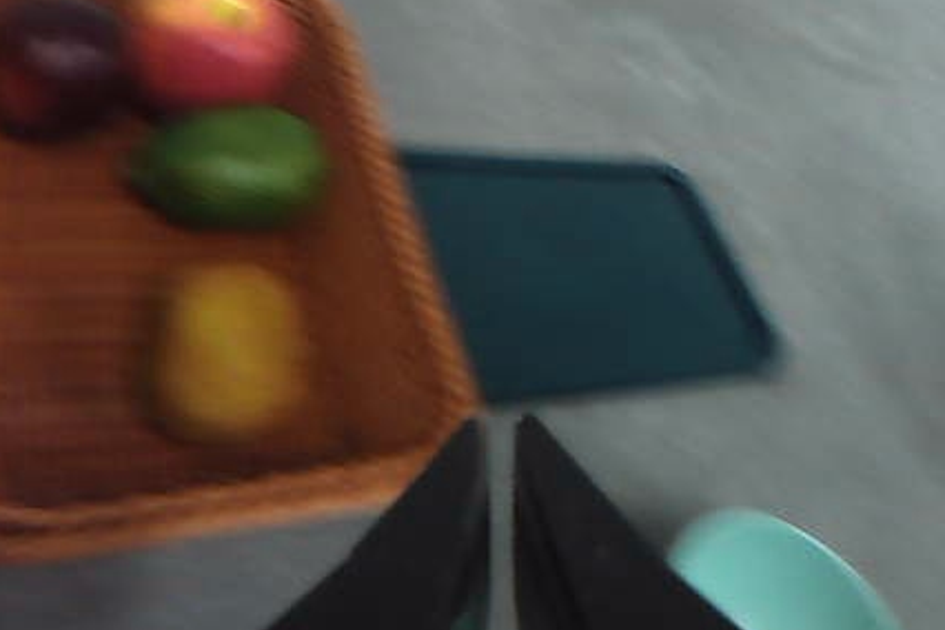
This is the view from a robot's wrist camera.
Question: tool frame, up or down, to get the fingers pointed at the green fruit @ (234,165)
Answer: down

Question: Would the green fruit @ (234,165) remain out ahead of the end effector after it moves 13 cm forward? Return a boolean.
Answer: true

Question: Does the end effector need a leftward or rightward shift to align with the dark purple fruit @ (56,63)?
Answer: left

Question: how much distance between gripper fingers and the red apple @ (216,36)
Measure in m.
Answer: 0.361 m

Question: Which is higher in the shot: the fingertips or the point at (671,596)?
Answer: the fingertips

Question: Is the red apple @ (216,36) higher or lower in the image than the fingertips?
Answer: higher

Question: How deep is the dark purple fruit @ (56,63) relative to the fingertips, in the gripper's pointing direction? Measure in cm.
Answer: 30.2 cm

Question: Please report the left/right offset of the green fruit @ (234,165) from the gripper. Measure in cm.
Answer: 11.5 cm to the left

